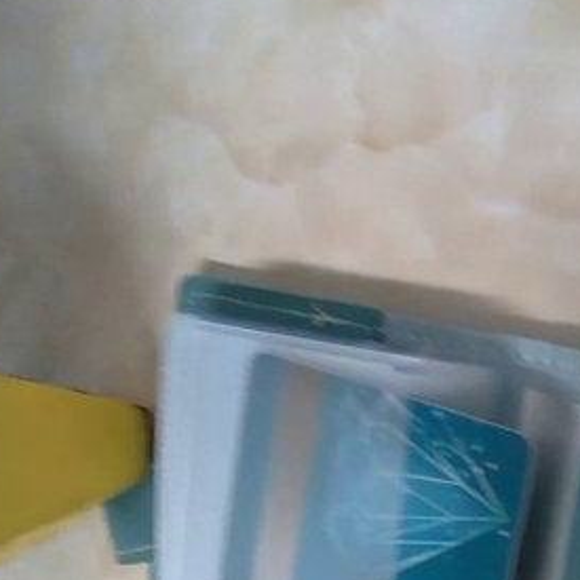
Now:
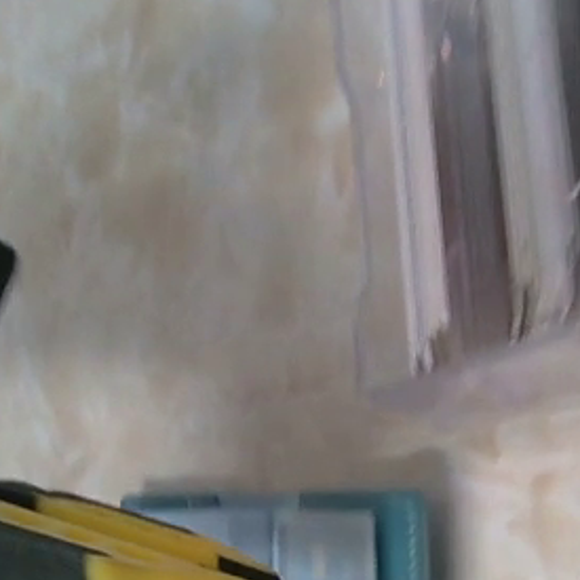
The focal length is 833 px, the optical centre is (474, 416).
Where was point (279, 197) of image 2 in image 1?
out of view
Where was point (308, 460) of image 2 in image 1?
[399, 285]
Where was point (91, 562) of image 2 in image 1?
moved
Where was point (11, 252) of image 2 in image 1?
moved
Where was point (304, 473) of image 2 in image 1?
[389, 310]
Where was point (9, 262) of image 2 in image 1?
moved
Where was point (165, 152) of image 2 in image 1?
out of view
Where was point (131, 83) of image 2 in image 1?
out of view
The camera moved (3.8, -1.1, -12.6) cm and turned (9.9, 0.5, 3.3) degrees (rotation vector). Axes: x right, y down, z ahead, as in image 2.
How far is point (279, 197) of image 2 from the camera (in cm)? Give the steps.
Match in image 1: out of view, so can't triangulate
Depth ≈ 27.9 cm
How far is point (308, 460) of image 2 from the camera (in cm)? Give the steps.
Match in image 1: (399, 285)
Lens distortion: small
With the camera's turn undone = (399, 285) rotated by (-9.9, -0.5, -3.3) degrees = (389, 435)
Shift in x = 389 − 308 = 81 px
Pixels from centre = 389 − 474 = -85 px
Depth = (focal length × move right − pixels from centre × move ahead) / shift = (833 × 3.8 − (-85) × (-12.6)) / 81 = (3165.4 − 1071) / 81 = 2094.4 / 81 = 25.9 cm
